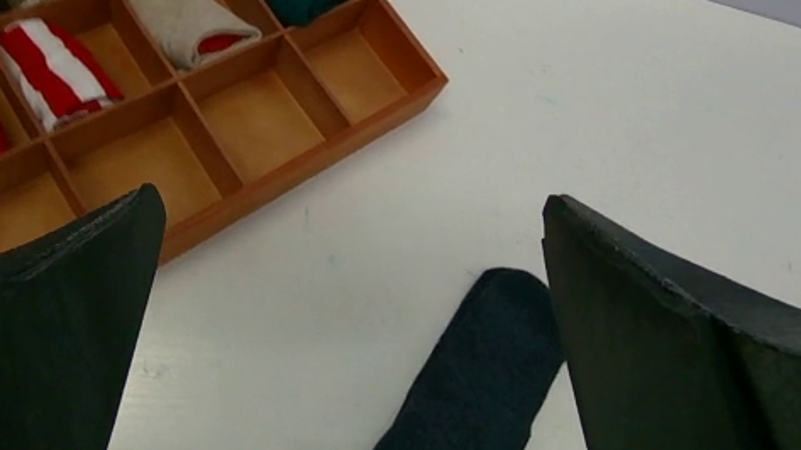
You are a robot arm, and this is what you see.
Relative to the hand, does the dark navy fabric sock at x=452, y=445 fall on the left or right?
right

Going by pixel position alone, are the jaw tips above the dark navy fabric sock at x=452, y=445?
yes

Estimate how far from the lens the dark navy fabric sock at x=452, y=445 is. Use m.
0.405 metres

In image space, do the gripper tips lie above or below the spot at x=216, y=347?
above

